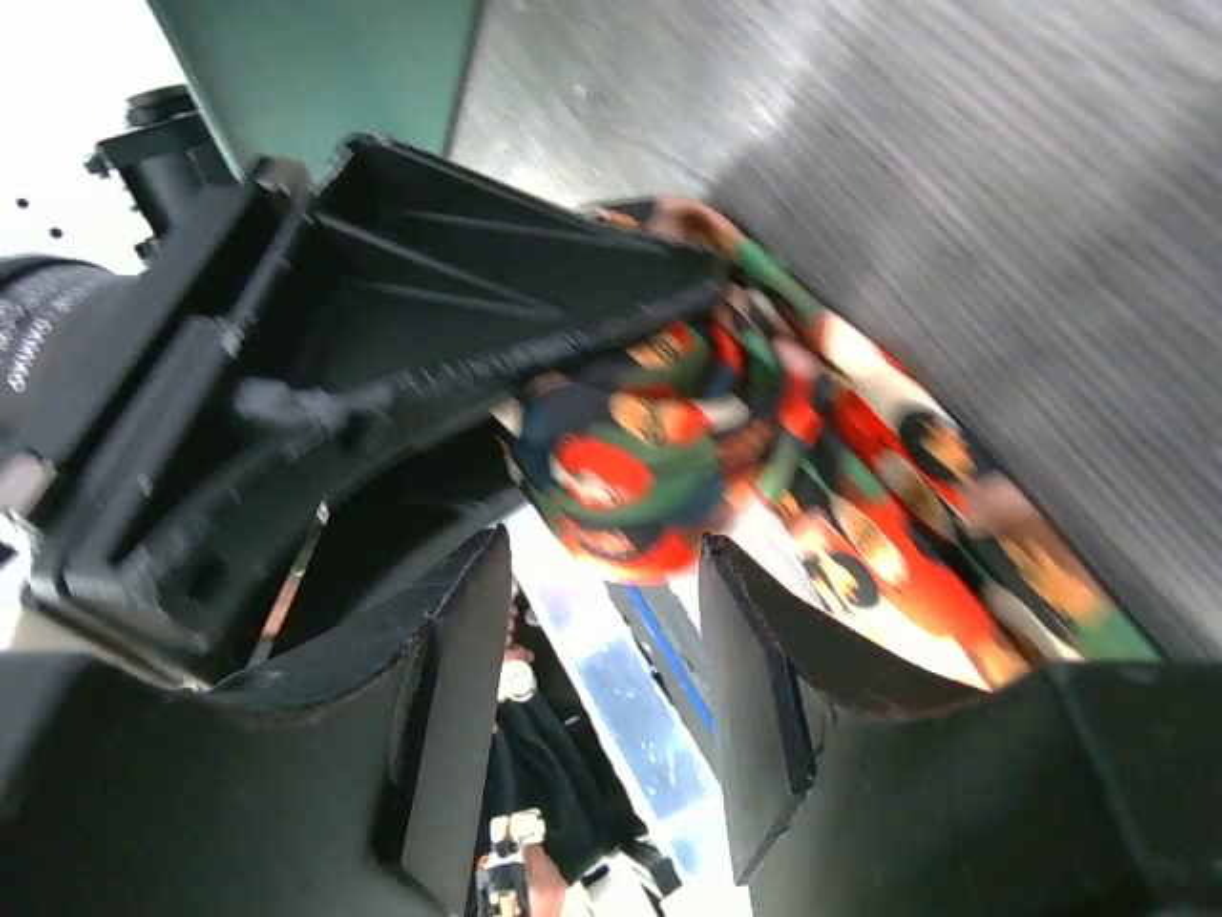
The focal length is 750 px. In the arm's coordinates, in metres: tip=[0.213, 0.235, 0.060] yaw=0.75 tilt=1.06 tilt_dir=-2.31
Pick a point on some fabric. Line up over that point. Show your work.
Fabric: pixel (760, 400)
Where the gripper would land: (602, 546)
Offset right in the picture ≈ -0.002 m
Offset up in the picture ≈ 0.023 m
Picture right, in the arm's axes = (cos(yaw), sin(yaw)) = (cos(0.75), sin(0.75)) = (0.732, 0.682)
Picture up, in the arm's axes = (-sin(yaw), cos(yaw)) = (-0.682, 0.732)
Move = offset right · picture right + offset up · picture up = -0.002 · (0.732, 0.682) + 0.023 · (-0.682, 0.732) = (-0.017, 0.015) m
New position = tip + move = (0.213, 0.235) + (-0.017, 0.015) = (0.196, 0.250) m
Distance to move = √((-0.017)² + 0.015²) = 0.023 m
Lined up to begin with (within 0.02 m)? 0.023 ≥ 0.02, so no
